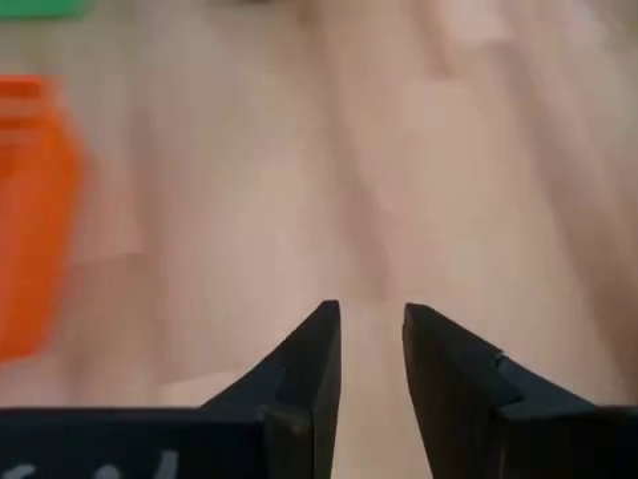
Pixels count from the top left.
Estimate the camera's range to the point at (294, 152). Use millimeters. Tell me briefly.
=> It's 279mm away.
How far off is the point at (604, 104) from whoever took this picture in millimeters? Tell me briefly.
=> About 290mm.
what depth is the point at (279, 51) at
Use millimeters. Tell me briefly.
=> The camera is 305mm from the point at (279, 51).
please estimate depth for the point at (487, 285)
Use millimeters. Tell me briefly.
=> 249mm or so.
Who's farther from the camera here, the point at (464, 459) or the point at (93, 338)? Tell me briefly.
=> the point at (93, 338)
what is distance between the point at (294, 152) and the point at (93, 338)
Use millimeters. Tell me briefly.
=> Straight line: 159mm.
